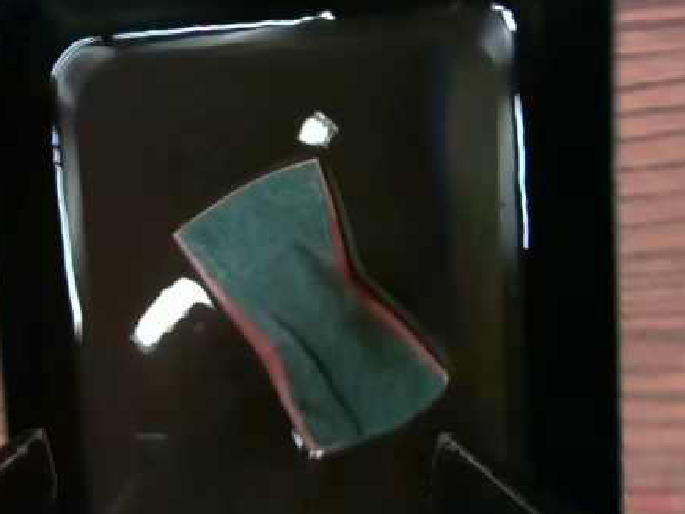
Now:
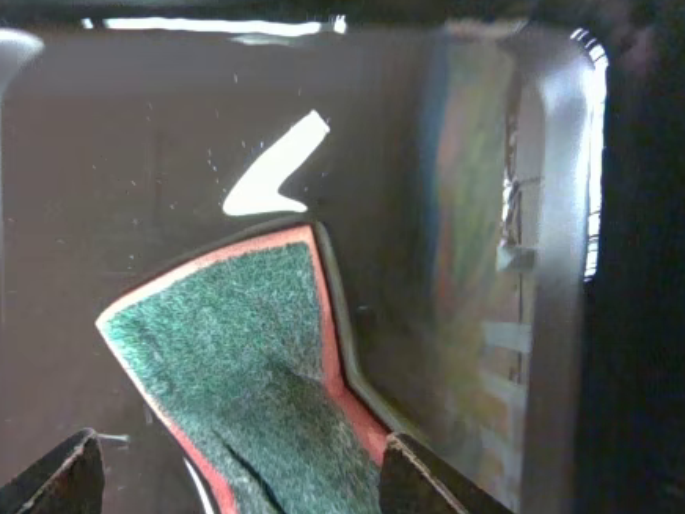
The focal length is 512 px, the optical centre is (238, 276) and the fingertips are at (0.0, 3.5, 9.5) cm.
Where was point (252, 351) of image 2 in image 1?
[283, 238]
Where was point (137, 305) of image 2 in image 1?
[203, 216]
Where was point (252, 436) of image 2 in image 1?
[287, 301]
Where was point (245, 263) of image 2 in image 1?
[274, 180]
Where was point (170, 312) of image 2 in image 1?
[225, 218]
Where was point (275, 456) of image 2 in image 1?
[305, 312]
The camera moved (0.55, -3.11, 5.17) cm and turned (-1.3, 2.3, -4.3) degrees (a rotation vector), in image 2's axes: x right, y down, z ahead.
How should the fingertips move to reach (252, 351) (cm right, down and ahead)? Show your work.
Same point in image 1: (283, 238)
Lens distortion: small
With the camera's turn undone = (283, 238) rotated by (1.3, -2.3, 4.3) degrees = (266, 229)
Shift in y = 229 − 351 = -122 px
Pixels from centre = 229 − 276 = -47 px
Depth = (focal length × move down − pixels from centre × move ahead) ÷ shift = (512 × (-3.11) − (-47) × 5.17) ÷ (-122) = (-1592.32 − (-242.99)) ÷ (-122) = -1349.33 ÷ (-122) = 11.1 cm
Right of the camera = (x − centre x) × depth ÷ focal length = (252 − 238) × 11.1 ÷ 512 = 0.3 cm
Down from the camera = (y − centre y) × depth ÷ focal length = (351 − 276) × 11.1 ÷ 512 = 1.6 cm
From the fingertips = (right, down, depth) − fingertips = (0.3, 1.6, 11.1) − (0.0, 3.5, 9.5) = (0.3, -1.9, 1.6) cm
Between the fingers? no
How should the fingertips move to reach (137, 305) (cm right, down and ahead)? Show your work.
Same point in image 1: (203, 216)
Lens distortion: small
With the camera's turn undone = (203, 216) rotated by (1.3, -2.3, 4.3) degrees = (187, 201)
Shift in y = 201 − 305 = -104 px
Pixels from centre = 201 − 276 = -75 px
Depth = (focal length × move down − pixels from centre × move ahead) ÷ shift = (512 × (-3.11) − (-75) × 5.17) ÷ (-104) = (-1592.32 − (-387.75)) ÷ (-104) = -1204.57 ÷ (-104) = 11.6 cm
Right of the camera = (x − centre x) × depth ÷ focal length = (137 − 238) × 11.6 ÷ 512 = -2.3 cm
Down from the camera = (y − centre y) × depth ÷ focal length = (305 − 276) × 11.6 ÷ 512 = 0.7 cm
From the fingertips = (right, down, depth) − fingertips = (-2.3, 0.7, 11.6) − (0.0, 3.5, 9.5) = (-2.3, -2.8, 2.1) cm
Between the fingers? no
